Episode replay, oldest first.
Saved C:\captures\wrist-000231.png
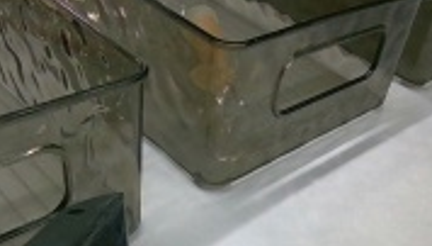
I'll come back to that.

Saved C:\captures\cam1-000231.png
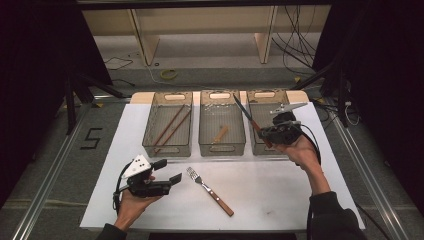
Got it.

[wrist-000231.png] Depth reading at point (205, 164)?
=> about 245 mm
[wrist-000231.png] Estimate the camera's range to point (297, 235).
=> about 232 mm
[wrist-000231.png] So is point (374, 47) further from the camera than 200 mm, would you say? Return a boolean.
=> true
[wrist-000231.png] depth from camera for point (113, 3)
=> about 257 mm
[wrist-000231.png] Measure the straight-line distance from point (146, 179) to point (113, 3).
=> about 82 mm
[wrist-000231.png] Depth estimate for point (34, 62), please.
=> about 257 mm
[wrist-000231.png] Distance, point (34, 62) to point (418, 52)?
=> about 236 mm
